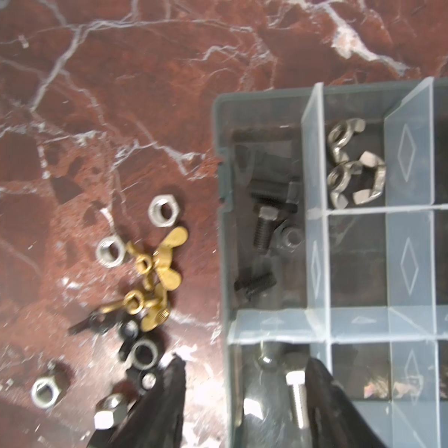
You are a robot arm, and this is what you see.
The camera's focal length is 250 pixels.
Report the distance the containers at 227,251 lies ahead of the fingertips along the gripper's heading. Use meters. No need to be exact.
0.09 meters
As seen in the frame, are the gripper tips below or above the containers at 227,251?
below
